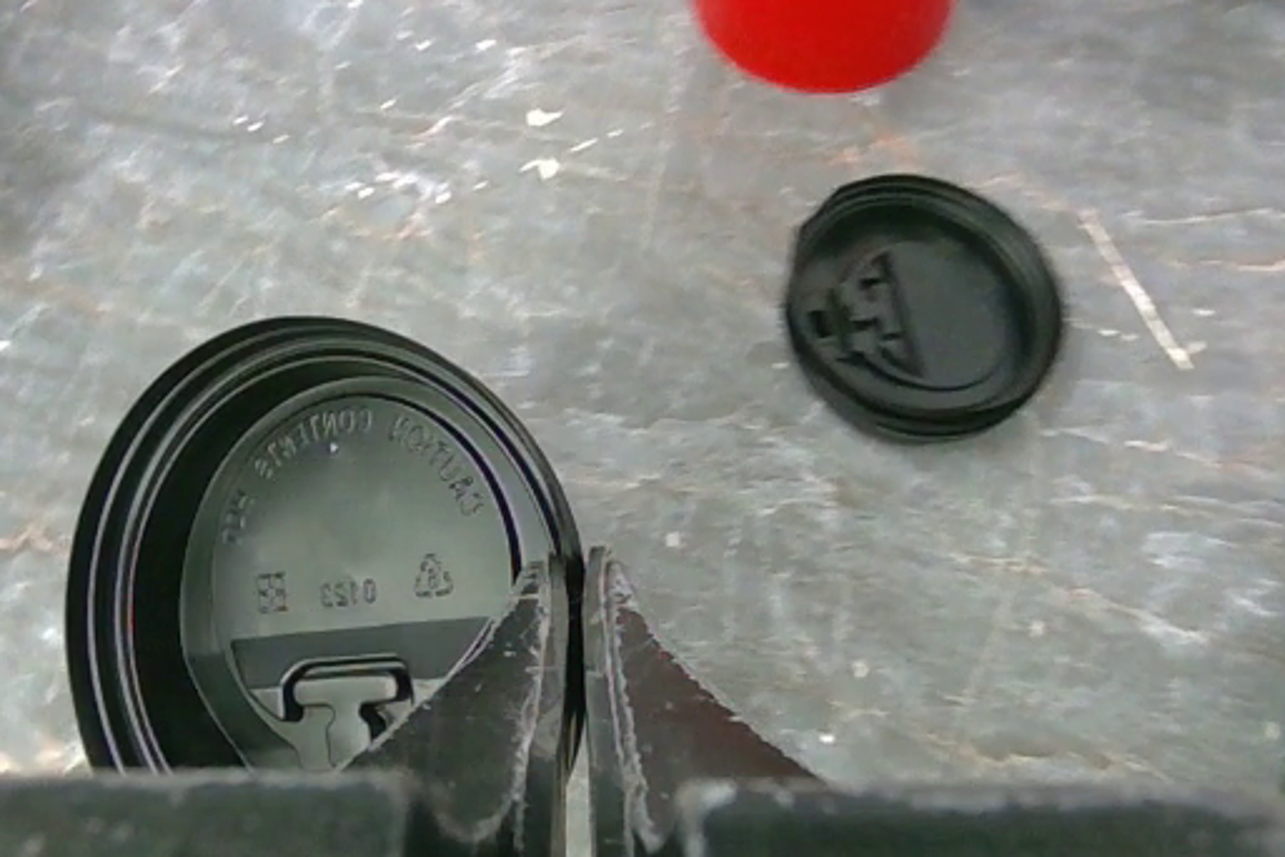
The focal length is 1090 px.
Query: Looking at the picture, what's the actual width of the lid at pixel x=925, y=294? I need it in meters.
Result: Approximately 0.090 meters.
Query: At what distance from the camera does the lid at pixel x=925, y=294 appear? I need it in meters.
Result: Approximately 0.368 meters.
